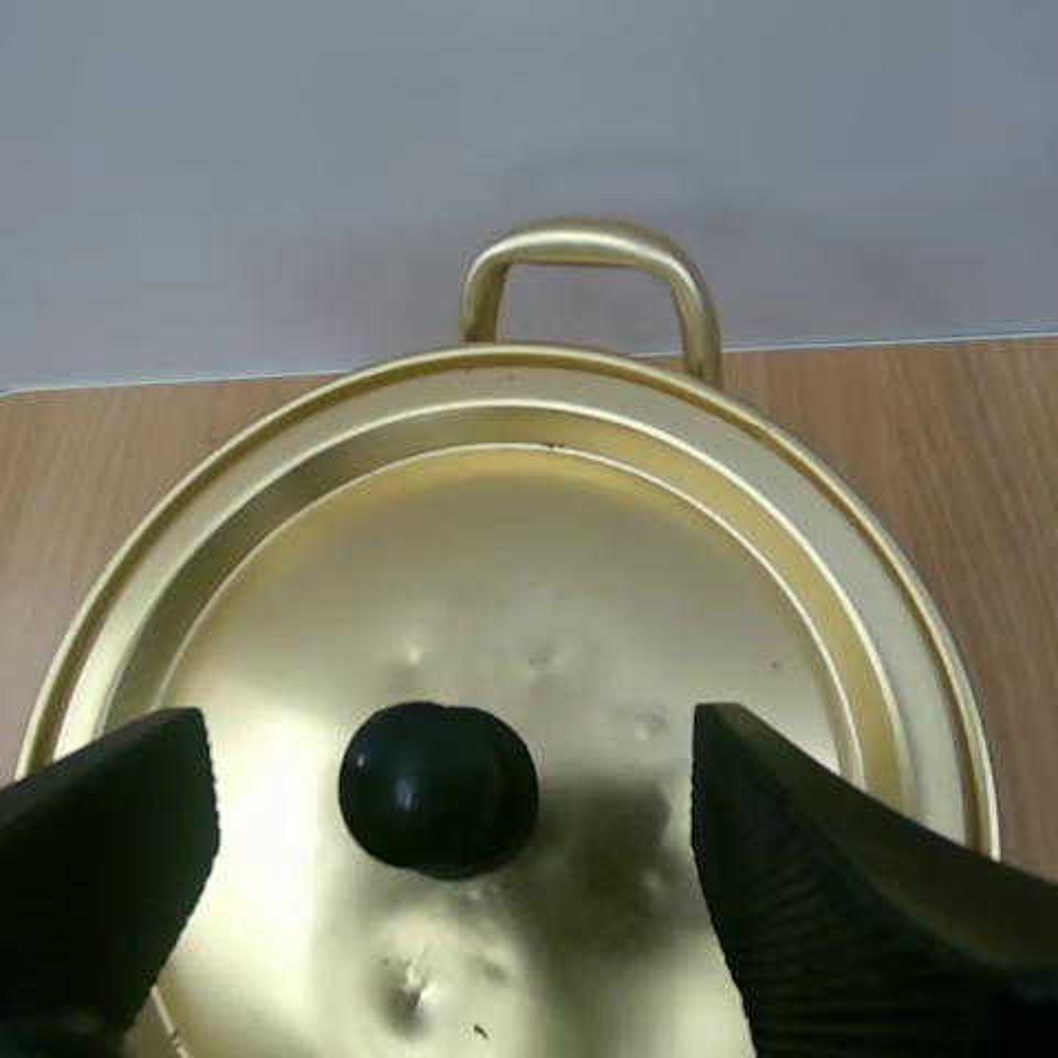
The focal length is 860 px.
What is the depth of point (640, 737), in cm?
14.5
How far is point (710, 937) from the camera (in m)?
0.13
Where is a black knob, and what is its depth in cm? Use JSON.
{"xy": [437, 785], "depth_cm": 11.9}
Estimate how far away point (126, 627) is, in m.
0.17
